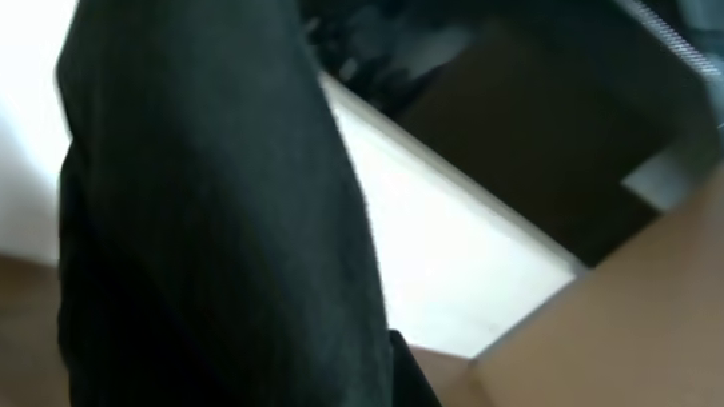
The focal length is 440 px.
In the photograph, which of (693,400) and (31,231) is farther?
(693,400)

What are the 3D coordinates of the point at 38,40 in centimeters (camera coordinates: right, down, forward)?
(-28.9, -14.5, 36.8)

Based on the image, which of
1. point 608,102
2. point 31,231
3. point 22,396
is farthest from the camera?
point 608,102

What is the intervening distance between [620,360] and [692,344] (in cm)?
14.1

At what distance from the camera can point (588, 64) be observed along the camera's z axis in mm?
990

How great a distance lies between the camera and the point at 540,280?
112.3cm

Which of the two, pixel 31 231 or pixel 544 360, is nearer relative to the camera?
pixel 31 231

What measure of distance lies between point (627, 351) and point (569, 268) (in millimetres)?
222

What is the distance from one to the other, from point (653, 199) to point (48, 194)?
129.1 cm

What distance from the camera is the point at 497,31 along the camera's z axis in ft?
2.87

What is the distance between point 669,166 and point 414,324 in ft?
2.52

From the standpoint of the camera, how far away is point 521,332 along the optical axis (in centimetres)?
117.9

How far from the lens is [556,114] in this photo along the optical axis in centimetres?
101.4

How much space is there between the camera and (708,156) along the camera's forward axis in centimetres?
117.0

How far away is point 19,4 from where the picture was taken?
34.7cm

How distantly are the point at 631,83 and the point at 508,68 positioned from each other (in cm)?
36.2

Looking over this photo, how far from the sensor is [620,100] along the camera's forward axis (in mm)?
1064

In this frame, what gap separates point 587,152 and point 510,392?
2.119ft

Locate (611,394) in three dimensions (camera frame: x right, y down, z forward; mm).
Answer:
(556, 428, 991)

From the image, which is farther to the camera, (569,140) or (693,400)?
(569,140)

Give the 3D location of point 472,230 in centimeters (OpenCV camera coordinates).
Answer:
(21.3, 5.2, 85.7)

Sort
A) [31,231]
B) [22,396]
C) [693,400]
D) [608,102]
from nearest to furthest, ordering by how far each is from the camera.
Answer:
[22,396]
[31,231]
[693,400]
[608,102]

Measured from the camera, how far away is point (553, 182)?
110.1 cm
